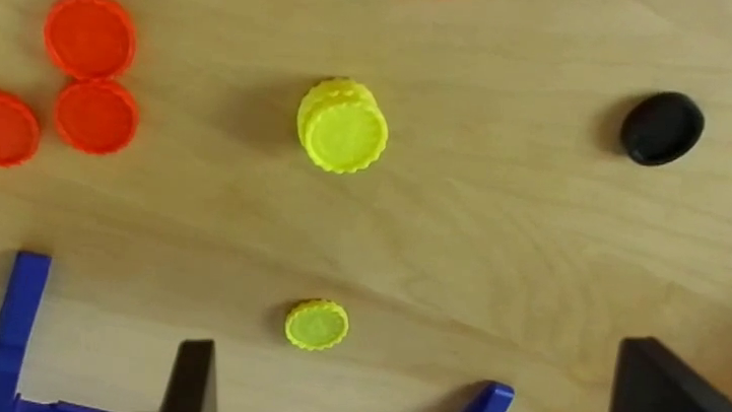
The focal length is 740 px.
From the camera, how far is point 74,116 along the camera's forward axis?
0.279 metres

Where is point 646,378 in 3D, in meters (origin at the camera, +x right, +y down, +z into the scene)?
(0.055, 0.034, 0.152)

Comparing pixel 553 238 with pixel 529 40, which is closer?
pixel 529 40

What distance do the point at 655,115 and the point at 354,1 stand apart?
0.134 m

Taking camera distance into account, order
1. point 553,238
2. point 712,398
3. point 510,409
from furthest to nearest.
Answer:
point 510,409
point 553,238
point 712,398

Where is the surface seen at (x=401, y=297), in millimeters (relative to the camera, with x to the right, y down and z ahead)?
(17, 46, 376)

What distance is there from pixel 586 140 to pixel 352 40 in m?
0.113

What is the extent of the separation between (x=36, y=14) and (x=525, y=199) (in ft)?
0.713

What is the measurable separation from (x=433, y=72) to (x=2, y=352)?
221mm

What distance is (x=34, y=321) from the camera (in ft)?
1.063

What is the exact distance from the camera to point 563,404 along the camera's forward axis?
451 millimetres

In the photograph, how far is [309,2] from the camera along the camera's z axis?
274mm

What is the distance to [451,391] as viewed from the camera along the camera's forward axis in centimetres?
42.8

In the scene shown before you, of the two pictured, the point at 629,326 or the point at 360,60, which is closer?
the point at 360,60

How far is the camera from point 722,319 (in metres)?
0.419

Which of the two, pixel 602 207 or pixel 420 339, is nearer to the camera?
pixel 602 207

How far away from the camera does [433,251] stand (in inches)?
14.13

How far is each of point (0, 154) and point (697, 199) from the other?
0.306 m

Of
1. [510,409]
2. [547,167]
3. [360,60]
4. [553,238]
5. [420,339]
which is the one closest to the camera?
[360,60]

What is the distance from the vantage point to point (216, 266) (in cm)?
34.5

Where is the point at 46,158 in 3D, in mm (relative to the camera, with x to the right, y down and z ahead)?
(-131, -20, 294)

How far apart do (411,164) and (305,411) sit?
17.6 cm

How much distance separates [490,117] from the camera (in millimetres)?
317
